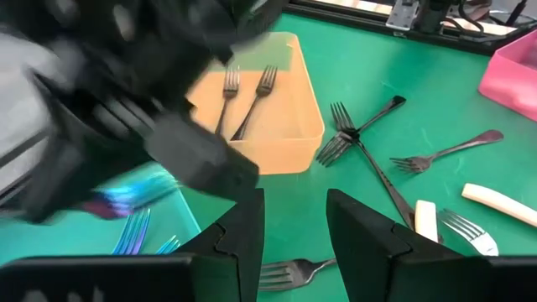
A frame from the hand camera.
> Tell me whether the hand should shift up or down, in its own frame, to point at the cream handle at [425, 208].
To aim directly at the cream handle at [425, 208], the end effector must shift, in its own frame, down.
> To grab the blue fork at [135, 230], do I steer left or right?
Going by the photo, left.
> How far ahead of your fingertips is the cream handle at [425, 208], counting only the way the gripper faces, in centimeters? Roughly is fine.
Roughly 15 cm ahead of the tips.
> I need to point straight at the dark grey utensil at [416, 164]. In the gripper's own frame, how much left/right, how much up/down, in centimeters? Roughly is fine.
It's 18 cm to the right and 8 cm down.
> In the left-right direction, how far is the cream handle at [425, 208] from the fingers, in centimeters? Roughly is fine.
15 cm to the right.
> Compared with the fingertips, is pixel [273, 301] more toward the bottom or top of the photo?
Pixel [273, 301] is closer to the bottom edge than the fingertips.
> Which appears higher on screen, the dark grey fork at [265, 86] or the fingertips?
The dark grey fork at [265, 86] is higher in the 2D image.
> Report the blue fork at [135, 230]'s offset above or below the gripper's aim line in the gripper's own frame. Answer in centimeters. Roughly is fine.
The TCP, moving up or down in the gripper's frame to center on the blue fork at [135, 230], needs to go 11 cm down.
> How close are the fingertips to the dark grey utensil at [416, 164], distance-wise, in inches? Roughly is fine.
approx 12 in
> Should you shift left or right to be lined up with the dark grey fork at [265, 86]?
Left, judging by the image.
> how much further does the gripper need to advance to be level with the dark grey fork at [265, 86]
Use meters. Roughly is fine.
0.35 m forward.
